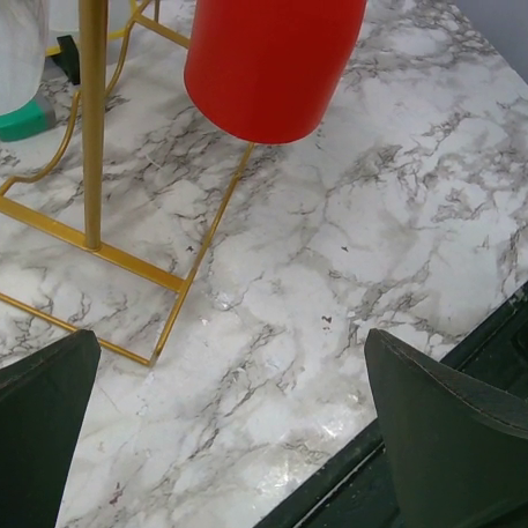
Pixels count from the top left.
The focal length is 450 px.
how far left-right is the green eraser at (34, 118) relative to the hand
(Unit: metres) 0.179 to the left
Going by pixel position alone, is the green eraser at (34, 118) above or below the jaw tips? above
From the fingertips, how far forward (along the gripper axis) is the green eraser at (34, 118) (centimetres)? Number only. 27.3
